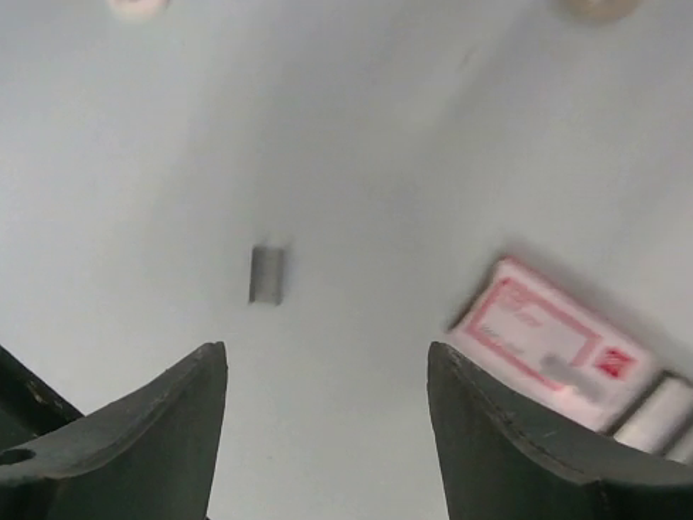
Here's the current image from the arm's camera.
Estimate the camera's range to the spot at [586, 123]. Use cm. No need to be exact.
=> 22 cm
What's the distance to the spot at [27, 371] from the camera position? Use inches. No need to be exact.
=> 10 in
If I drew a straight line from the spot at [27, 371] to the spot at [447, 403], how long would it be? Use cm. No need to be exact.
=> 23 cm
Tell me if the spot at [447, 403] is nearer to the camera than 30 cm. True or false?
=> true
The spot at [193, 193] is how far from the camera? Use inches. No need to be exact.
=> 10 in
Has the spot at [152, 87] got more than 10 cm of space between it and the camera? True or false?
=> true
